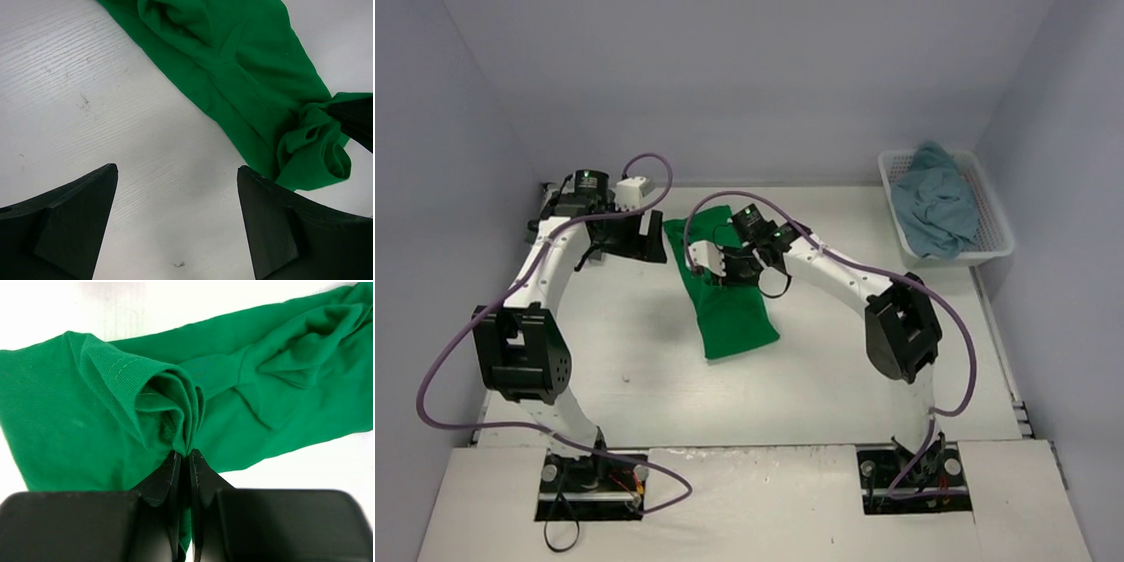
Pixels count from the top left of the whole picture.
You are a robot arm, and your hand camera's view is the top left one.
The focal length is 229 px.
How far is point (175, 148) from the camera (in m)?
0.30
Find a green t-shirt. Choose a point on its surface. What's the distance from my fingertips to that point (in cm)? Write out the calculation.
Where the fingertips would meet: at (175, 169), depth ≈ 14.9 cm
Green t-shirt: at (245, 70), depth ≈ 28.1 cm
Ahead = object depth - fingertip depth = 28.1 - 14.9 = 13.2 cm
Right of the fingertips ≈ 8.1 cm
Down from the fingertips ≈ -10.8 cm
Distance = sqrt(ahead^2 + right^2 + down^2) = sqrt(13.2^2 + 8.1^2 + (-10.8)^2) = 18.9 cm
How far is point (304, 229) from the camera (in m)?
0.07
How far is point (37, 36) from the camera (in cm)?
23.5
